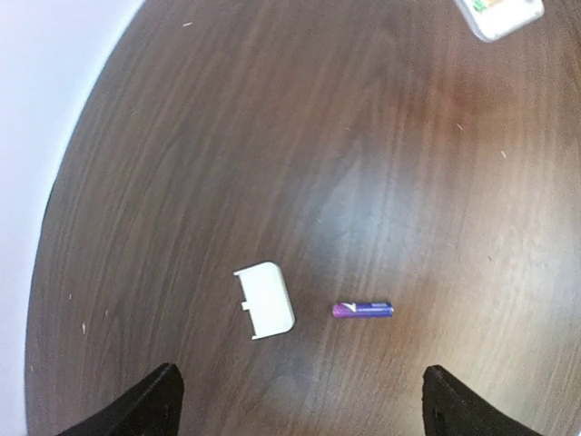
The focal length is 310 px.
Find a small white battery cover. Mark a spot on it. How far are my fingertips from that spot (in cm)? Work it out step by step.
Where the fingertips would meet: at (301, 385), depth ≈ 9.3 cm
Small white battery cover: at (267, 303), depth ≈ 23.3 cm
Ahead = object depth - fingertip depth = 23.3 - 9.3 = 14.0 cm
Right of the fingertips ≈ -2.5 cm
Down from the fingertips ≈ 0.7 cm
Straight-line distance = sqrt(ahead^2 + right^2 + down^2) = sqrt(14.0^2 + (-2.5)^2 + 0.7^2) = 14.2 cm
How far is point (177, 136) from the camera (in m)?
0.295
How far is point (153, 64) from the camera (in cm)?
33.3
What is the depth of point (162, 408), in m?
0.078
